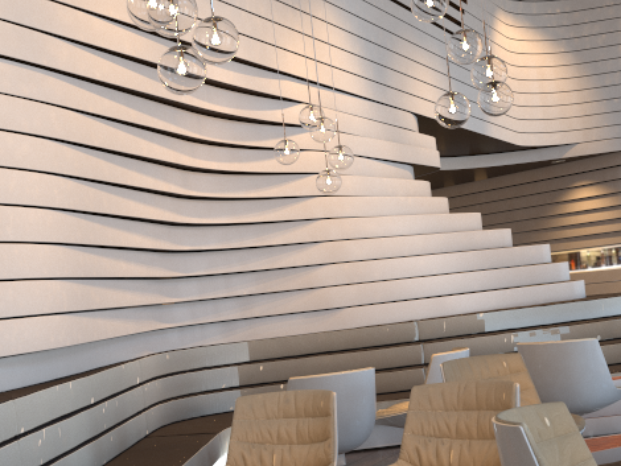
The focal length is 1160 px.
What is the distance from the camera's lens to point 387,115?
434 inches

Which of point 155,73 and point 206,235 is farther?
point 206,235

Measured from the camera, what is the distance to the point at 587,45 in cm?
1664

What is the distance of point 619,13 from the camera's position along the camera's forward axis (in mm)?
16592

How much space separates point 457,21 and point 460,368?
26.0 feet

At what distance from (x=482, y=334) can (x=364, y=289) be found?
1.07 metres

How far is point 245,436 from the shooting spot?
18.3 ft

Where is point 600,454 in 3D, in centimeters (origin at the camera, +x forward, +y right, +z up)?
(537, 132, -102)

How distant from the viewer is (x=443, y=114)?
18.2 ft

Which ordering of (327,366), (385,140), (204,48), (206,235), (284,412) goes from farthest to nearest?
1. (385,140)
2. (327,366)
3. (206,235)
4. (284,412)
5. (204,48)

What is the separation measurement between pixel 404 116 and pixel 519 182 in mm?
7112

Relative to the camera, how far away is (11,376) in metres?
5.55

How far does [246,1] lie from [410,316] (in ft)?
9.61

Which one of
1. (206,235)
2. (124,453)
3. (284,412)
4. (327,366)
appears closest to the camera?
(284,412)

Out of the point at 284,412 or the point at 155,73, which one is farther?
the point at 155,73

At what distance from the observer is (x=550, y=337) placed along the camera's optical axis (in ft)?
32.0

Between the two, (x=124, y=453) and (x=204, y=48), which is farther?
(x=124, y=453)

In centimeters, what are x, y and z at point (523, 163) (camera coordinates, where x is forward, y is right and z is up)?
(1674, 296, 95)

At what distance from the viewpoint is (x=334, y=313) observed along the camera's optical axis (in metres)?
9.34

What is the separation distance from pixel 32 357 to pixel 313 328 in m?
3.71

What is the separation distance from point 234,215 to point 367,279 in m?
1.41

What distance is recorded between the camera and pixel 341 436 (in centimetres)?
662

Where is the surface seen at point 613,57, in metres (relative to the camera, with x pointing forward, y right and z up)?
(16.57, 4.10, 2.36)
